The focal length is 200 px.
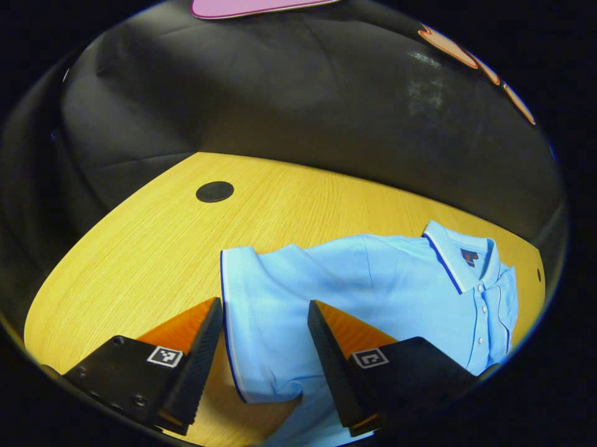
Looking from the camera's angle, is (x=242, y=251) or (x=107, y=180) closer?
(x=242, y=251)

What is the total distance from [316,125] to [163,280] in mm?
295

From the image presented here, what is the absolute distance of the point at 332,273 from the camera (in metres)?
0.165

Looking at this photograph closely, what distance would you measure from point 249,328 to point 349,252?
116 mm

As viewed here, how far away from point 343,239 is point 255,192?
0.129 meters

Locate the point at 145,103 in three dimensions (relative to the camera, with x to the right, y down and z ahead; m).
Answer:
(-0.276, -0.269, 0.225)

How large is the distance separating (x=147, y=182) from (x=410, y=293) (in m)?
0.521

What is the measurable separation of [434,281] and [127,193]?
0.619 meters

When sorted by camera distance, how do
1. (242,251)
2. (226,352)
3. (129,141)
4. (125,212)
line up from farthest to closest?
(129,141)
(125,212)
(242,251)
(226,352)

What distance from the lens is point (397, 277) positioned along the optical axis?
167 mm

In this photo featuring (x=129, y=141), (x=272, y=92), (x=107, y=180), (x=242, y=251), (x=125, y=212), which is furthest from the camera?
(x=107, y=180)

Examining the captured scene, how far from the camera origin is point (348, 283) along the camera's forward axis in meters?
0.161

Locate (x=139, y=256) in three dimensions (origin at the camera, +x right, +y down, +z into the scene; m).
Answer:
(-0.156, 0.037, 0.148)

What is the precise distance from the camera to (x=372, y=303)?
149 millimetres

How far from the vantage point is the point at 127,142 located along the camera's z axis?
269 mm

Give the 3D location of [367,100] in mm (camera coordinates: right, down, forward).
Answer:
(103, -191, 212)

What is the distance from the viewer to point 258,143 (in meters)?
0.307

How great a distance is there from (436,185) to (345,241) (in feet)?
0.774

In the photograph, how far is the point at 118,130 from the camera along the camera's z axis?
0.244m

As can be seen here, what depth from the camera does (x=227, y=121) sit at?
0.914ft

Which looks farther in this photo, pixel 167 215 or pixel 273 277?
pixel 167 215

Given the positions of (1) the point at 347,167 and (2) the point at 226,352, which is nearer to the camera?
(2) the point at 226,352

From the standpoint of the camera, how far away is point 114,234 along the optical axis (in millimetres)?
162
